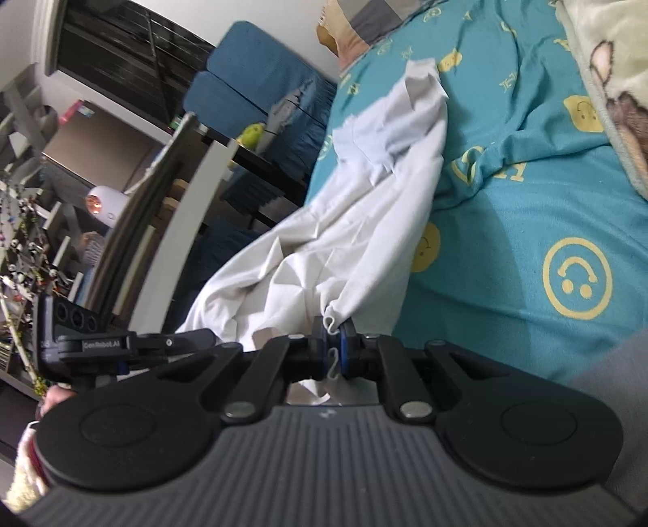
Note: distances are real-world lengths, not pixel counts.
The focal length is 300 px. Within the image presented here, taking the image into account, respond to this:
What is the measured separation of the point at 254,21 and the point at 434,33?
40.51 inches

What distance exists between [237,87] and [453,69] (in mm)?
1306

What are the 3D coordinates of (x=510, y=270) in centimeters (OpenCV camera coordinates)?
(18.0, 1.8, 25.9)

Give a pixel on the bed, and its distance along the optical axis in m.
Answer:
[526,194], 0.269 m

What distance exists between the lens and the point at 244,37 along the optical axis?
1202 mm

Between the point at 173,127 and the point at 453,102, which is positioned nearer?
the point at 453,102

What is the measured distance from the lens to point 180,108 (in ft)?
5.772

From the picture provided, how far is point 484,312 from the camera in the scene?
263 millimetres

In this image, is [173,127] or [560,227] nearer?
[560,227]

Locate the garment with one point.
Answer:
(364, 211)

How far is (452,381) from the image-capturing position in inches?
2.55

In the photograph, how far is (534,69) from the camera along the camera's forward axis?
13.00 inches

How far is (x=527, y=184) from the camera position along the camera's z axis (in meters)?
0.273

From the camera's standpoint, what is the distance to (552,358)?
0.633 ft

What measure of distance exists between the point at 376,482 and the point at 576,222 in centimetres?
29.9

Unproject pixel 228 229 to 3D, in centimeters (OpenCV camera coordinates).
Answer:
(-50.4, -11.2, 144.4)

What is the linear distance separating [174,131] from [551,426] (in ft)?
7.736

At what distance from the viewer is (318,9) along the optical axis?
106.1cm

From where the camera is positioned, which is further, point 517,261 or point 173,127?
point 173,127
